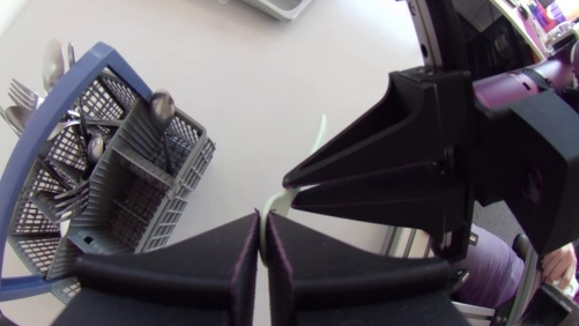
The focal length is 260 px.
Question: depth of the spot at <364, 183>
(in cm) Reply in plain English.
Answer: The range from the camera to the spot at <364, 183> is 12.8 centimeters.

Question: Which is nearer to the camera, would you say: the spot at <42, 204> or the spot at <265, 27>? Reply in plain English.
Answer: Looking at the spot at <42, 204> and the spot at <265, 27>, what sits nearer the lens is the spot at <42, 204>.

Question: What's the difference between how far the spot at <109, 49> is and how far the spot at <412, 140> is from the camera in cm? Reply in plain English.
Answer: Subtracting the depth of the spot at <412, 140> from that of the spot at <109, 49> gives 2.5 centimeters.

